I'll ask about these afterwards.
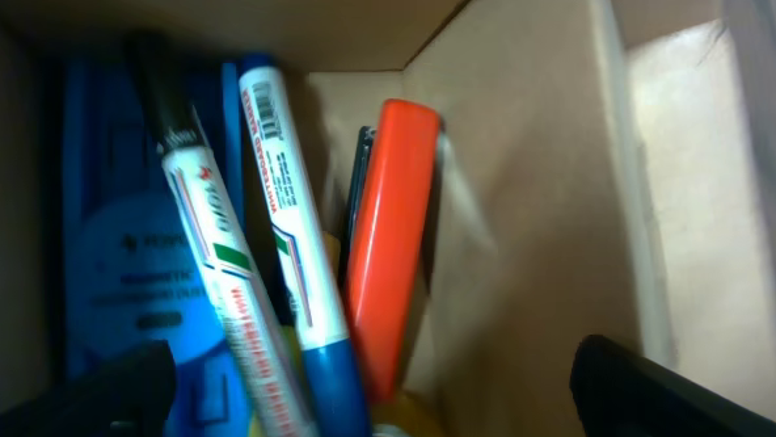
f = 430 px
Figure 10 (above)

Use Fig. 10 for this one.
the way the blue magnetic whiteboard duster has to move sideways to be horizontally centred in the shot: right.
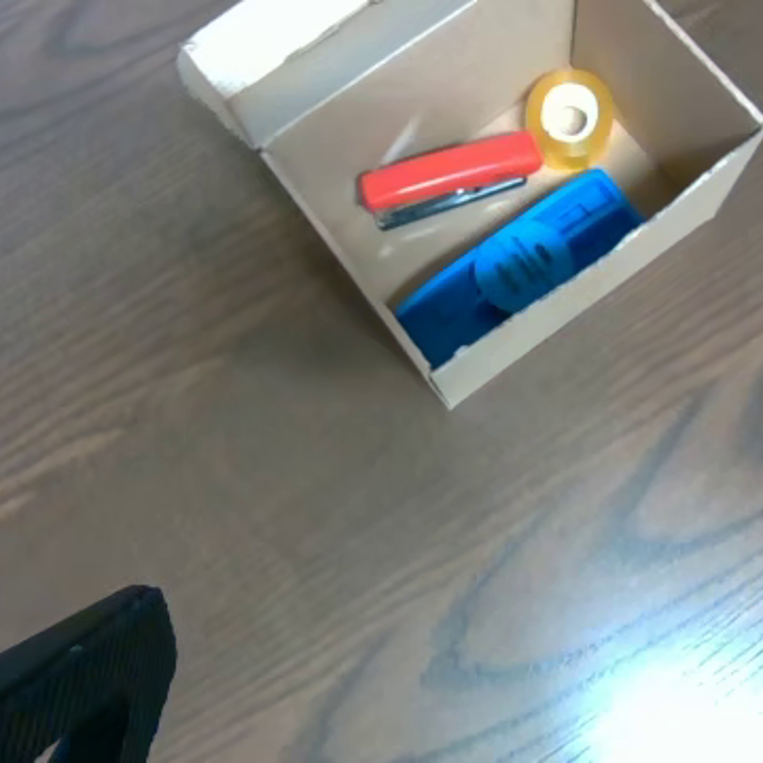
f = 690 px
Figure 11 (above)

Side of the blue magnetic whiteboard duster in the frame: right.
